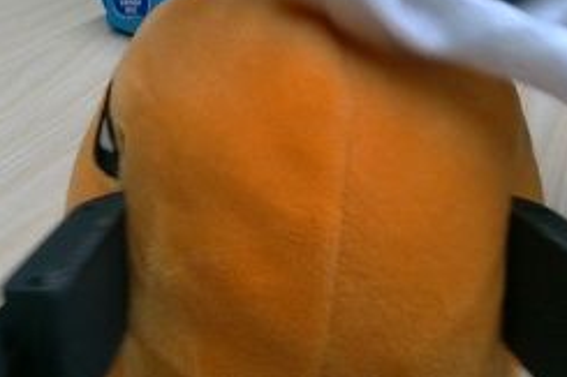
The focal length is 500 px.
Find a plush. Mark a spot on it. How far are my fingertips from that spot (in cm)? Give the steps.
Where the fingertips would meet: pixel (304, 223), depth ≈ 11.4 cm
Plush: pixel (327, 158), depth ≈ 6.7 cm
Ahead = object depth - fingertip depth = 6.7 - 11.4 = -4.7 cm
Right of the fingertips ≈ -0.1 cm
Down from the fingertips ≈ -1.2 cm
Distance = sqrt(ahead^2 + right^2 + down^2) = sqrt((-4.7)^2 + (-0.1)^2 + (-1.2)^2) = 4.9 cm
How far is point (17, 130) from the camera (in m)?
0.269
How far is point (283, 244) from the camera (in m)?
0.068
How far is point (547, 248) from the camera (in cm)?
7.6
